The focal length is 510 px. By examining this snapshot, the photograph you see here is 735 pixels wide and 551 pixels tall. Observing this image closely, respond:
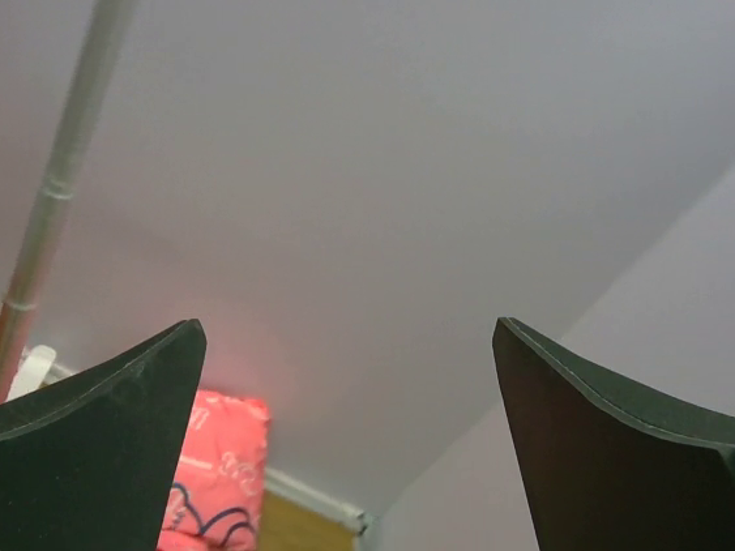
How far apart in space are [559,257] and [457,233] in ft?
0.408

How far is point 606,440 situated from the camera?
3.16 inches

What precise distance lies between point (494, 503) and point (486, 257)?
11.35 inches

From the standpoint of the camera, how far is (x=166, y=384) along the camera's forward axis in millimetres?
122

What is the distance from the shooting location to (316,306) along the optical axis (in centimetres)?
63.6

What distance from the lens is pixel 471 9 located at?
1.576ft

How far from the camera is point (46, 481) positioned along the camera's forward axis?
0.078 m

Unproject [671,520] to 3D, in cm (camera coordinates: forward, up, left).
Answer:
(6.4, -3.0, -3.8)

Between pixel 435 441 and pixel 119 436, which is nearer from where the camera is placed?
pixel 119 436

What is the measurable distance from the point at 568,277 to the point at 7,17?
0.656m

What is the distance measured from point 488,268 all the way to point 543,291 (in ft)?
0.248

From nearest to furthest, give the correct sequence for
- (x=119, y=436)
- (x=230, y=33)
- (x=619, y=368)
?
(x=119, y=436) < (x=230, y=33) < (x=619, y=368)

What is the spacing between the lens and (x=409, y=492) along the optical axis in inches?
30.39

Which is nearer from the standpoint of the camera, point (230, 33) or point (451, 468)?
point (230, 33)

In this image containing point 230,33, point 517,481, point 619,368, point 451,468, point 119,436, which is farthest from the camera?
point 451,468

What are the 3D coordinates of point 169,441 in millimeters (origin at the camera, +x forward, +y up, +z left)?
(124, -40, 48)

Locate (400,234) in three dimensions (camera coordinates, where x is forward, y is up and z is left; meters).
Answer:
(0.589, 0.047, -0.038)

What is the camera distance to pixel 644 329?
535 mm

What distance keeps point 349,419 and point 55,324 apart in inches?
16.03

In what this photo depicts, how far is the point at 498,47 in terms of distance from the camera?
0.495 metres

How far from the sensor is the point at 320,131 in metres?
0.538
